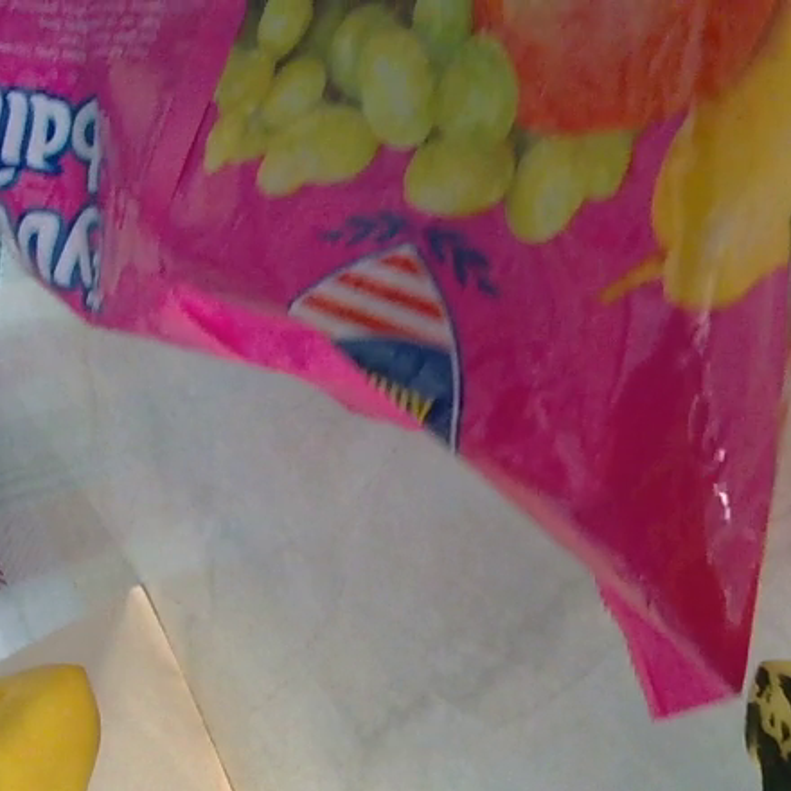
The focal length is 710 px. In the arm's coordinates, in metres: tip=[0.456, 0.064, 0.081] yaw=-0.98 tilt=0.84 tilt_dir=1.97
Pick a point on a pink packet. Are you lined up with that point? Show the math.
Pink packet: pixel (525, 234)
Going straight down, the gripper lands at: (680, 537)
Offset right in the image ≈ 0.003 m
Offset up in the image ≈ 0.058 m
Image right, in the arm's axes = (cos(yaw), sin(yaw)) = (cos(-0.98), sin(-0.98)) = (0.557, -0.830)
Image up, in the arm's axes = (-sin(yaw), cos(yaw)) = (0.830, 0.557)
Move = offset right × image right + offset up × image up = 0.003 × (0.557, -0.830) + 0.058 × (0.830, 0.557) = (0.050, 0.030) m
Goal = tip + move = (0.456, 0.064) + (0.050, 0.030) = (0.506, 0.094) m
Distance to move = √(0.050² + 0.030²) = 0.058 m
Lined up (within 0.02 m)? 0.058 ≥ 0.02, so no
